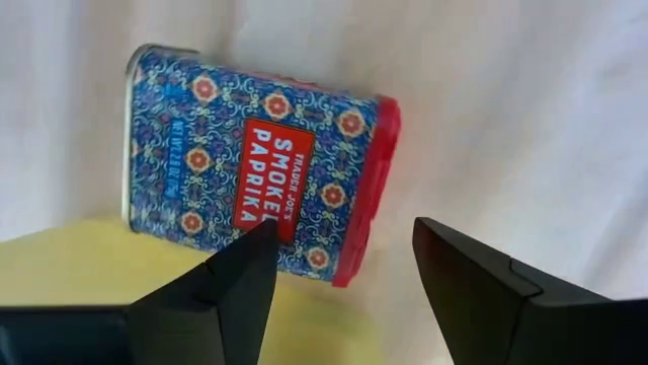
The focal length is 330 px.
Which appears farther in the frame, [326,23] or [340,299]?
[340,299]

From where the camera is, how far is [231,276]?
0.068 meters

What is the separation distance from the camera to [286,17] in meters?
0.127

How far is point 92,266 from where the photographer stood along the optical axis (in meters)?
0.136

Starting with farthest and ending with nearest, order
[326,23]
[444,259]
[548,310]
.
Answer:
[326,23] > [444,259] > [548,310]

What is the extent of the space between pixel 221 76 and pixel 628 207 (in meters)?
0.165

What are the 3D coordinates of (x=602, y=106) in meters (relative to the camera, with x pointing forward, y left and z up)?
(0.125, -0.107, 0.028)

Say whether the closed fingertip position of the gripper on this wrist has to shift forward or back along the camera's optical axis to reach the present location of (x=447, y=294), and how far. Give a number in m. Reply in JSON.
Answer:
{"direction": "back", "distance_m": 0.019}

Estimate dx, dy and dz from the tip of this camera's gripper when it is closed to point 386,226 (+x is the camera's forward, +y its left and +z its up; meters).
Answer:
(0.038, -0.018, -0.002)

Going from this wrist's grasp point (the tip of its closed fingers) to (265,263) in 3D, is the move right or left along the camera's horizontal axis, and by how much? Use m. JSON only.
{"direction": "left", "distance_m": 0.025}

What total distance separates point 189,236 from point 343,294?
3.15 inches

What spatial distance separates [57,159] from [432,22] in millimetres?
177

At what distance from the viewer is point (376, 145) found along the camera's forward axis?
9.5 centimetres

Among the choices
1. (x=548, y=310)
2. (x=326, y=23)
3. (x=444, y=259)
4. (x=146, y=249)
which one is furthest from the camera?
(x=146, y=249)

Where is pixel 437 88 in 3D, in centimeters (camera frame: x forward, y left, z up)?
(12.9, -4.5, 3.6)

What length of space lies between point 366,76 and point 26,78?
0.149 m

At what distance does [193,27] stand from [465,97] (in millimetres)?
111

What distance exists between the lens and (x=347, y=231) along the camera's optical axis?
0.340 ft

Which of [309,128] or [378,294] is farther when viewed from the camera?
[378,294]

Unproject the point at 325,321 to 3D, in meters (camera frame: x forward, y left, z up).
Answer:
(0.153, -0.002, -0.065)

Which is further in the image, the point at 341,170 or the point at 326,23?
the point at 326,23

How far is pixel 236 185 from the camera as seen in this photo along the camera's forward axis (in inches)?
4.06

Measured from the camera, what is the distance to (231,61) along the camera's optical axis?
134 mm

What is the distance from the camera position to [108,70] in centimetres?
14.0

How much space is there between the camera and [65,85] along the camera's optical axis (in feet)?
0.473

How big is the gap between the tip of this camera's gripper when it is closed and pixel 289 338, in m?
0.056
